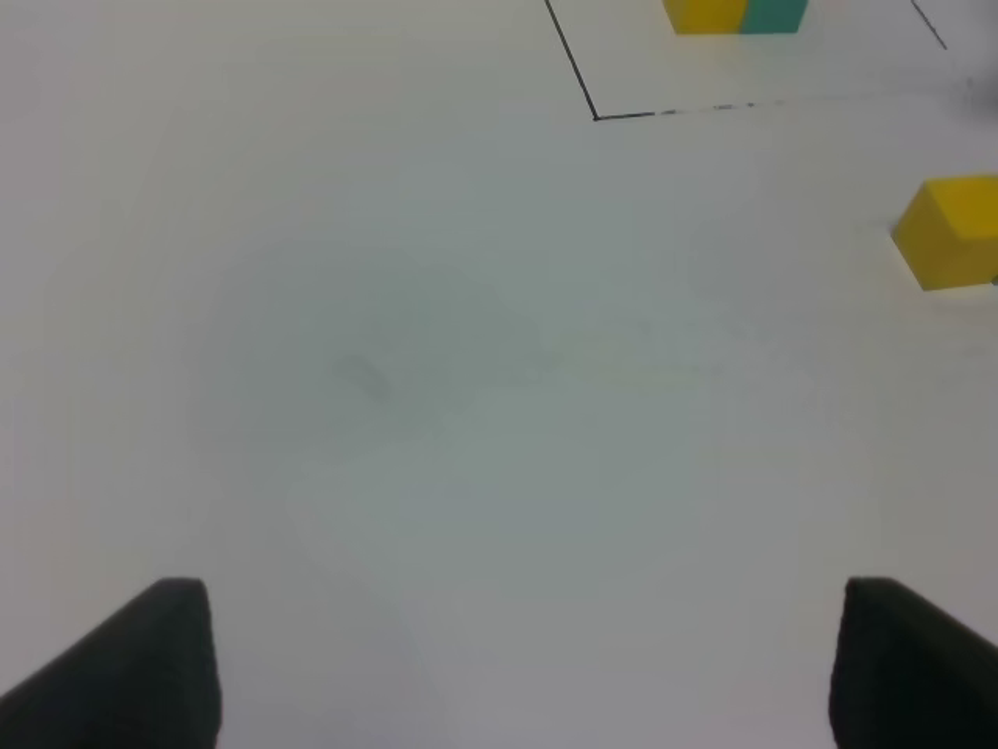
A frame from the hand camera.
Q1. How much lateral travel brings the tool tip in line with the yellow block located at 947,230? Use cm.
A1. right: 20.1

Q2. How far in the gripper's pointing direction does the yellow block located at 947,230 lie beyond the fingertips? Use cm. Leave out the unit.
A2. 32.8

